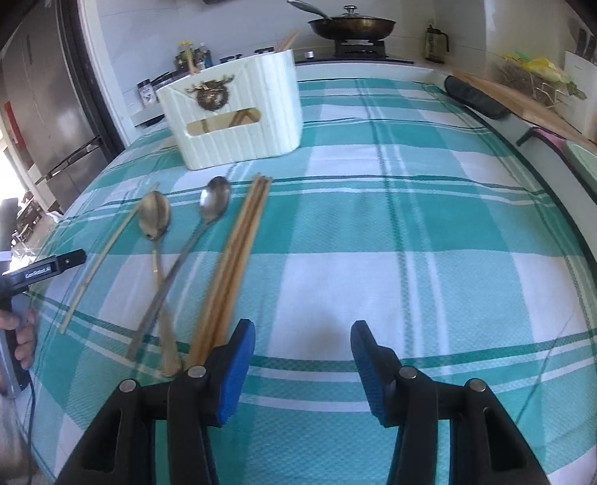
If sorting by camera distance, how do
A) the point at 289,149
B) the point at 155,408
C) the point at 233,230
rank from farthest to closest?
the point at 289,149, the point at 233,230, the point at 155,408

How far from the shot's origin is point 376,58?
0.595 meters

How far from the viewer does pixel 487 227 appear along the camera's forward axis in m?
0.161

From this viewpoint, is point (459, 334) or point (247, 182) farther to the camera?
point (247, 182)

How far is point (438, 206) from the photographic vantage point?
0.607ft

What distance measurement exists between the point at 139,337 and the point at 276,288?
0.109 m

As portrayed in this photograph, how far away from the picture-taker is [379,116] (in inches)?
13.41

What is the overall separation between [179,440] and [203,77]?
0.941 feet

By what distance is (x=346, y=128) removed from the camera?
0.314 metres

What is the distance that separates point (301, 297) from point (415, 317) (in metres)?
0.070

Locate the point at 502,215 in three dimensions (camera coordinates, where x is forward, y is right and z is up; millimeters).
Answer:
(167, 189, 30)

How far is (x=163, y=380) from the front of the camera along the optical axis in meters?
0.117

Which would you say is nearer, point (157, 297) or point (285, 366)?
point (285, 366)

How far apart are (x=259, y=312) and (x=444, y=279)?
0.400ft

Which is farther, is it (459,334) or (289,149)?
(289,149)

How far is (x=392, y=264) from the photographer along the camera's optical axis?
0.507 feet

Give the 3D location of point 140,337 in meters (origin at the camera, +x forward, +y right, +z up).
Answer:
(0.140, -0.115, -0.066)

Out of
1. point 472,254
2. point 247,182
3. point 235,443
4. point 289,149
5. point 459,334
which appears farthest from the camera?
point 289,149

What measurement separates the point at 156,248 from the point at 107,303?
0.072 m

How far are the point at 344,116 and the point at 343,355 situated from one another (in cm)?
35.2

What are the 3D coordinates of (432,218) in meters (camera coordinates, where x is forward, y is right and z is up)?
(0.177, 0.108, 0.021)

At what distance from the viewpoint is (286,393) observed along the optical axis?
4.30 inches

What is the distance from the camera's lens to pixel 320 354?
122 millimetres
